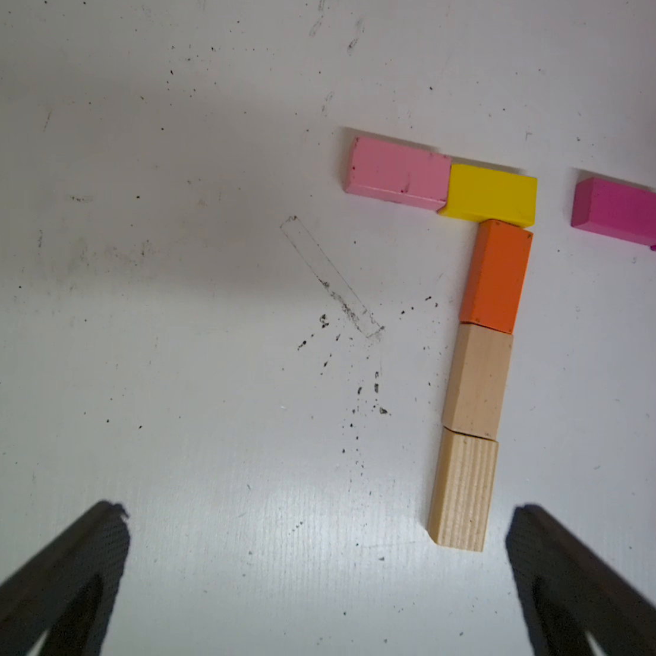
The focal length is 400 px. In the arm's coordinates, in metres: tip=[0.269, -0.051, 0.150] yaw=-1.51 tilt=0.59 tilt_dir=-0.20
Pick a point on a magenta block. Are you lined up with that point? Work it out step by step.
Magenta block: pixel (621, 211)
Spot straight below the gripper: (280, 414)
Gap right in the image ≈ 0.212 m
Gap up in the image ≈ 0.114 m
Image right, in the arm's axes = (cos(yaw), sin(yaw)) = (cos(-1.51), sin(-1.51)) = (0.061, -0.998)
Image up, in the arm's axes = (-sin(yaw), cos(yaw)) = (0.998, 0.061)
Move = gap right · image right + gap up · image up = 0.212 · (0.061, -0.998) + 0.114 · (0.998, 0.061) = (0.127, -0.205) m
Goal = tip + move = (0.269, -0.051) + (0.127, -0.205) = (0.396, -0.256) m
Length of the move = √(0.127² + (-0.205)²) = 0.241 m
Lined up (within 0.02 m)? 0.241 ≥ 0.02, so no
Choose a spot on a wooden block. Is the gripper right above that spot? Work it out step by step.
Wooden block: pixel (466, 461)
Spot straight below the gripper: (280, 414)
Gap right in the image ≈ 0.107 m
Gap up in the image ≈ -0.027 m
Image right, in the arm's axes = (cos(yaw), sin(yaw)) = (cos(-1.51), sin(-1.51)) = (0.061, -0.998)
Image up, in the arm's axes = (-sin(yaw), cos(yaw)) = (0.998, 0.061)
Move = gap right · image right + gap up · image up = 0.107 · (0.061, -0.998) + (-0.027) · (0.998, 0.061) = (-0.020, -0.108) m
Goal = tip + move = (0.269, -0.051) + (-0.020, -0.108) = (0.249, -0.159) m
Length of the move = √((-0.020)² + (-0.108)²) = 0.110 m
Lined up (within 0.02 m)? 0.110 ≥ 0.02, so no
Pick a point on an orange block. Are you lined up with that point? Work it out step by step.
Orange block: pixel (498, 268)
Spot straight below the gripper: (280, 414)
Gap right in the image ≈ 0.128 m
Gap up in the image ≈ 0.079 m
Image right, in the arm's axes = (cos(yaw), sin(yaw)) = (cos(-1.51), sin(-1.51)) = (0.061, -0.998)
Image up, in the arm's axes = (-sin(yaw), cos(yaw)) = (0.998, 0.061)
Move = gap right · image right + gap up · image up = 0.128 · (0.061, -0.998) + 0.079 · (0.998, 0.061) = (0.087, -0.123) m
Goal = tip + move = (0.269, -0.051) + (0.087, -0.123) = (0.356, -0.174) m
Length of the move = √(0.087² + (-0.123)²) = 0.151 m
Lined up (within 0.02 m)? 0.151 ≥ 0.02, so no
